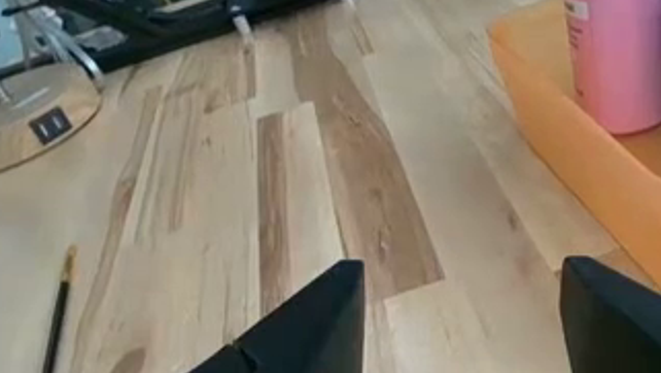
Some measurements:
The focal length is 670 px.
Find the real distance, not the image one, between the spot at (499, 295) and the spot at (176, 308). Report lengths in cm. No need to be exact. Spell it out.
Answer: sixteen centimetres
which one is more distant the spot at (449, 124) or the spot at (371, 314)
Answer: the spot at (449, 124)
Find which of the spot at (631, 326) and the spot at (499, 295) lies farther from the camera.
Answer: the spot at (499, 295)
